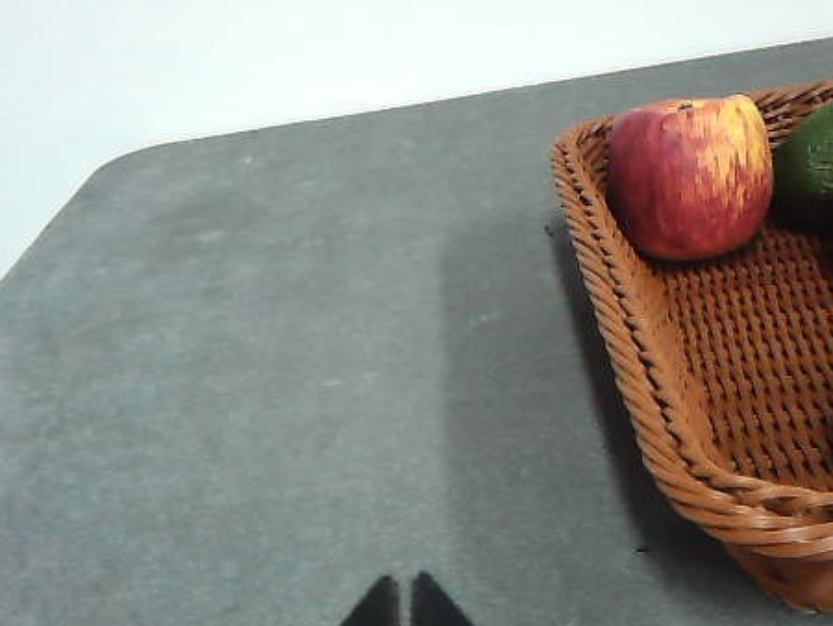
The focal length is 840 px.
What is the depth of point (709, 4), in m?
0.665
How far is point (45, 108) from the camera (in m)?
0.705
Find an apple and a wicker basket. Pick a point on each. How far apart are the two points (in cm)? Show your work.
Apple: pixel (691, 178), depth: about 35.3 cm
Wicker basket: pixel (732, 349), depth: about 33.3 cm
Gap in the image plane: about 7.3 cm
Depth gap = 35.3 - 33.3 = 2.0 cm
Total distance = sqrt(gap in the image plane^2 + depth gap^2) = sqrt(7.3^2 + 2.0^2) = 7.6 cm
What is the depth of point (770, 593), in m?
0.241
